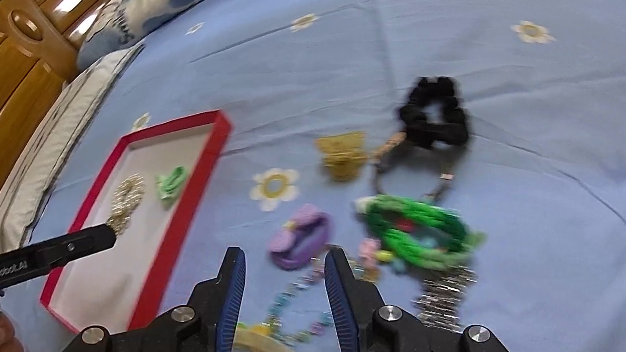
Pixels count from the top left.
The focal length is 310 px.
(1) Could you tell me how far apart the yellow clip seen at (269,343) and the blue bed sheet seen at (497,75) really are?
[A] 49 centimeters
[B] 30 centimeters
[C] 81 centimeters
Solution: B
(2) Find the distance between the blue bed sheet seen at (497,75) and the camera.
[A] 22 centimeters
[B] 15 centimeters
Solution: A
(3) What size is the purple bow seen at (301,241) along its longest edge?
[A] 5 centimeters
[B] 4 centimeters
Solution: A
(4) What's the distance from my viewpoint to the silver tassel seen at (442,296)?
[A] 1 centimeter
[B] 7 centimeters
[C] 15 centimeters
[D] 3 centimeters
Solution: C
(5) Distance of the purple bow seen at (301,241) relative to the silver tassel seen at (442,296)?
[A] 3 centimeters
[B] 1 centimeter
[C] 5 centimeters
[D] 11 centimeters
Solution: D
